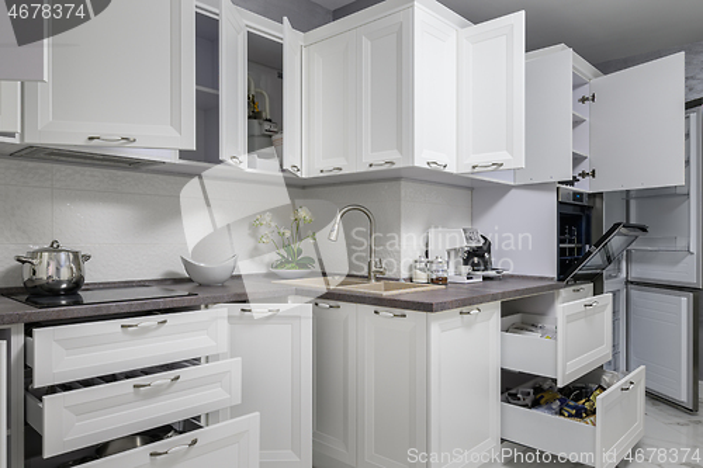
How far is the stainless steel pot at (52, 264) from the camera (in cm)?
164.2
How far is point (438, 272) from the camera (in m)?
2.44
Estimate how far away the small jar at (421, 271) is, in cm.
251.9
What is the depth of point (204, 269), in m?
2.15
